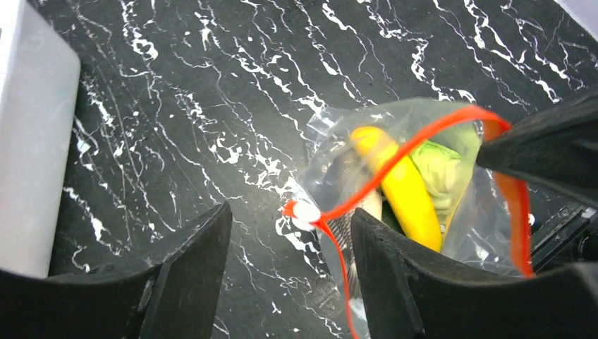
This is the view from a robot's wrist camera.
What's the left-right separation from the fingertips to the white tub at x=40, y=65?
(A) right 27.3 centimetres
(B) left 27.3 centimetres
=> B
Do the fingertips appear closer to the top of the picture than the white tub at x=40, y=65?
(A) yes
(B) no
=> B
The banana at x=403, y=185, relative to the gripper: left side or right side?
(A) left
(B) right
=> B
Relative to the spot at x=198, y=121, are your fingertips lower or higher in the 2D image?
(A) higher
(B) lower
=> B
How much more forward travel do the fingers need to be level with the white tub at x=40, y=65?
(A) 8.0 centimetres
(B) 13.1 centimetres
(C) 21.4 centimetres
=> C
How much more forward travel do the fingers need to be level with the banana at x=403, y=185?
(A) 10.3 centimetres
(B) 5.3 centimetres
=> A
